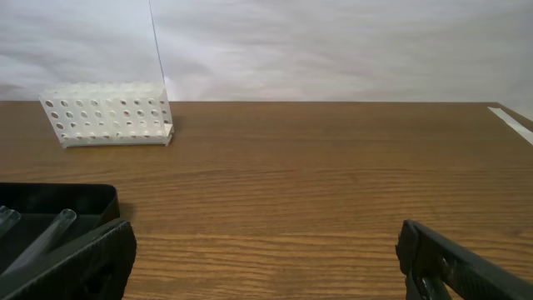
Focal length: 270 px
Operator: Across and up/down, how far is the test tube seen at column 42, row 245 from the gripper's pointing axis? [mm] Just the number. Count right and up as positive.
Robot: -242, -151
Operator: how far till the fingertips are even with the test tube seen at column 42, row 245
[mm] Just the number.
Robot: 130
